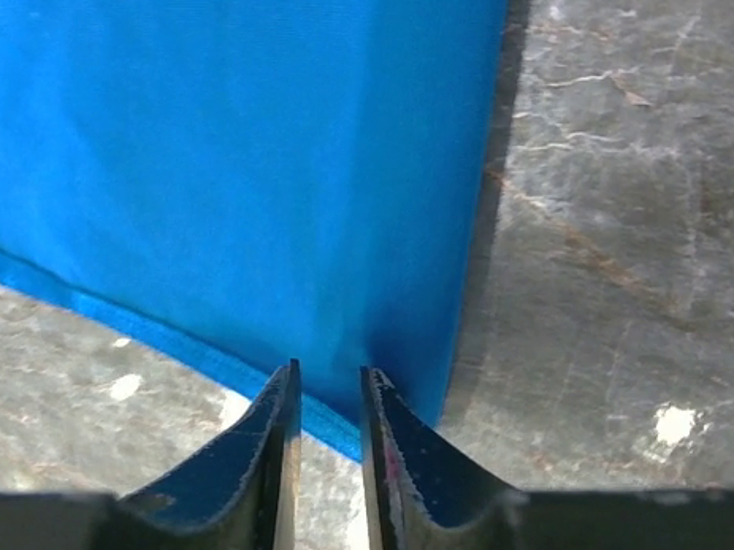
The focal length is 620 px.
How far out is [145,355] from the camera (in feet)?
0.70

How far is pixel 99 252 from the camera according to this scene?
20.1 centimetres

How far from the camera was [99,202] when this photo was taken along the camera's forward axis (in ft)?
0.63

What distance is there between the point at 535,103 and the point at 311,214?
0.06 meters

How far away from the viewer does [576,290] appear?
0.13 m

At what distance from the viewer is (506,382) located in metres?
0.15

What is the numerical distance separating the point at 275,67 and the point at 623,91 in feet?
0.25

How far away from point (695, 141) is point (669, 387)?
0.05 m

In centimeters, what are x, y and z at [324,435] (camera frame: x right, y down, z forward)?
(-1.2, 4.6, 17.6)

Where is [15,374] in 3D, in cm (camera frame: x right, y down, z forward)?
(-15.9, 4.5, 26.9)

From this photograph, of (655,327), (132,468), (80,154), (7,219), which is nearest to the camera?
(655,327)

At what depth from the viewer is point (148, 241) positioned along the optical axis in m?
0.19

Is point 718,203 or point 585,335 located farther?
point 585,335

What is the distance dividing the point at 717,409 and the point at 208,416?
152 mm

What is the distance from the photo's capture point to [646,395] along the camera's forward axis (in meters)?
0.13

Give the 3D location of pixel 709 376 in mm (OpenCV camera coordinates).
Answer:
(67, 20, 124)

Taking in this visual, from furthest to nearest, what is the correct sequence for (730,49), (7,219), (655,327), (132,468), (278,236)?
(132,468) > (7,219) > (278,236) > (655,327) > (730,49)

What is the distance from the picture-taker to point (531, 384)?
0.14 meters

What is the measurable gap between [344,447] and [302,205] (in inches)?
2.75

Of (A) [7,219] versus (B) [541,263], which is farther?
(A) [7,219]

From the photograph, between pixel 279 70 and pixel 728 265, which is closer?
pixel 728 265

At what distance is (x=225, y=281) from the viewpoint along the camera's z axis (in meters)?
0.18

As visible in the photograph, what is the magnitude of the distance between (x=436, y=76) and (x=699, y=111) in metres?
0.05
